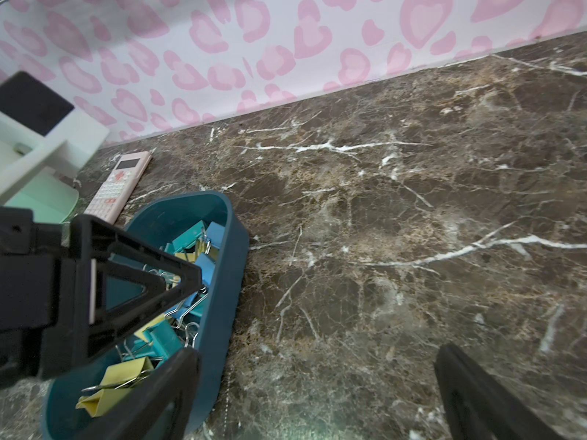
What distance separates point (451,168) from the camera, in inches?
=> 11.2 in
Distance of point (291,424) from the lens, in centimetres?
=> 22.4 cm
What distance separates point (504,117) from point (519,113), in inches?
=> 0.7 in
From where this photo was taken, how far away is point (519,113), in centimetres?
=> 28.4 cm
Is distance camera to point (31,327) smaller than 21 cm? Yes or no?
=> Yes
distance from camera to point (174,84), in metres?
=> 0.528 m
